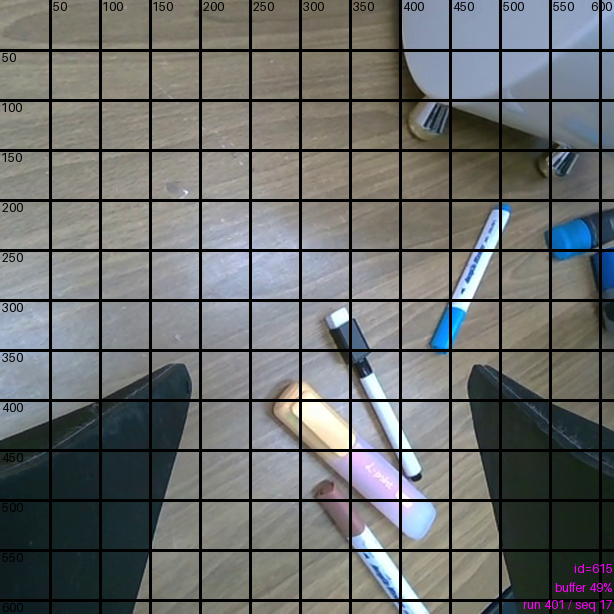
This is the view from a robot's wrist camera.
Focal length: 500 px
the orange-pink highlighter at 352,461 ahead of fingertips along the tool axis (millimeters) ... 30
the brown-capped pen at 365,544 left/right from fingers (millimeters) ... 15 right
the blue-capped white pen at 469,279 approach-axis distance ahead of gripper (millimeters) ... 150
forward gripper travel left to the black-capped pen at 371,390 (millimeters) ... 69
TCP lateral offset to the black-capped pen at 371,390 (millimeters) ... 20 right
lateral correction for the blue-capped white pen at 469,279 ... right
